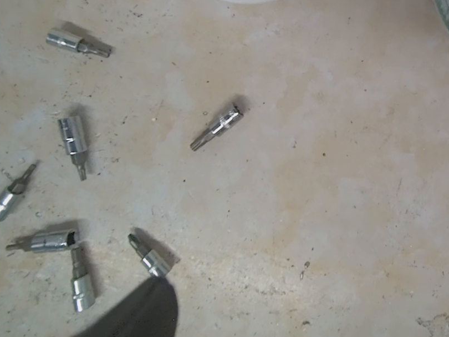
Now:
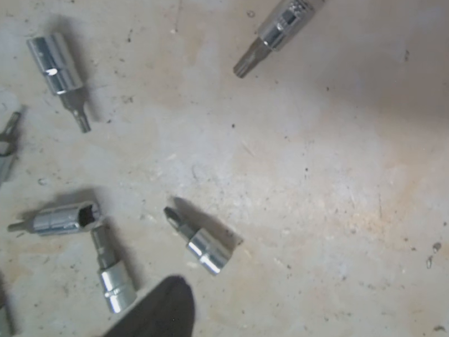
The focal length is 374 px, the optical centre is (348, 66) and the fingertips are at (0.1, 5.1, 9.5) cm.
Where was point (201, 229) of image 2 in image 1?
[152, 250]
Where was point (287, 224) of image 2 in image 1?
[212, 248]
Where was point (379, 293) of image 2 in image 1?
[268, 298]
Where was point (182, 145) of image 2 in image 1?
[147, 192]
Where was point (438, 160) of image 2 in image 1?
[310, 208]
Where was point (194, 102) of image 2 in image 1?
[160, 164]
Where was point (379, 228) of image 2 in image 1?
[272, 251]
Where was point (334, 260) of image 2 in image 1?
[240, 273]
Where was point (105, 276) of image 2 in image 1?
[76, 284]
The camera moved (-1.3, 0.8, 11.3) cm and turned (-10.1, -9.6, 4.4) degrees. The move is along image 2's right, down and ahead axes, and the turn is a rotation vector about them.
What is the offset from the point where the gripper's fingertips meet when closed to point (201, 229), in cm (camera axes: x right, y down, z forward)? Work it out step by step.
Same point in image 1: (152, 250)
Lens distortion: small, but non-square pixels can throw off triangulation
Depth ≈ 15.4 cm
Right of the camera ≈ -6.1 cm
Down from the camera ≈ 6.3 cm
Offset = (right, down, depth) - fingertips = (-6.1, 6.3, 15.4) - (0.1, 5.1, 9.5) = (-6.2, 1.2, 5.9) cm
Between the fingers? no
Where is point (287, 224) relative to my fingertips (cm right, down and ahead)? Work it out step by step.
Same point in image 1: (212, 248)
Lens distortion: small, but non-square pixels can throw off triangulation
Depth ≈ 15.5 cm
Right of the camera ≈ -2.5 cm
Down from the camera ≈ 6.1 cm
Offset = (right, down, depth) - fingertips = (-2.5, 6.1, 15.5) - (0.1, 5.1, 9.5) = (-2.6, 1.0, 6.0) cm
Between the fingers? no
